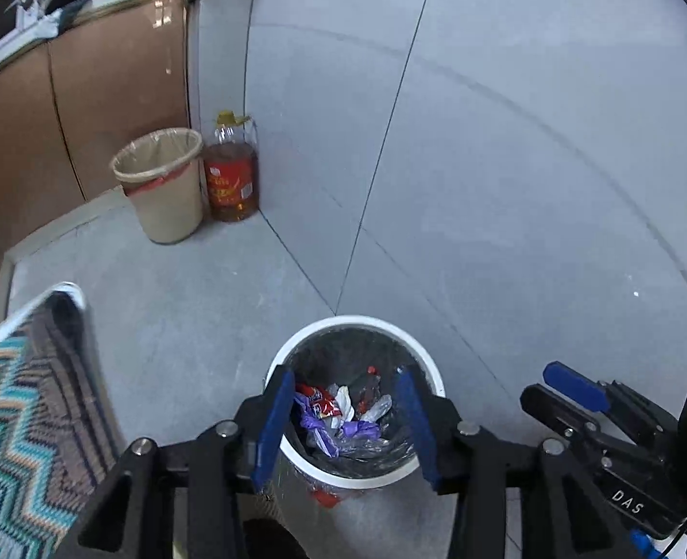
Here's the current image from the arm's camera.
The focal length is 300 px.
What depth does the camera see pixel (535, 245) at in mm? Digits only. 265
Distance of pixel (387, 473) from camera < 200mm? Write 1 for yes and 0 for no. 0
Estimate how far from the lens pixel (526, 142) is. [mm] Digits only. 228
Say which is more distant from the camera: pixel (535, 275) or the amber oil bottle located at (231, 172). amber oil bottle located at (231, 172)
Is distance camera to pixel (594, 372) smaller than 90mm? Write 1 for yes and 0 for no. 0
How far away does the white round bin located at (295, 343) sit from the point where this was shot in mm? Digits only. 397
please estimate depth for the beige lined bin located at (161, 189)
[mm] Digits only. 633
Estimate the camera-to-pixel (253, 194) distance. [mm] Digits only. 886
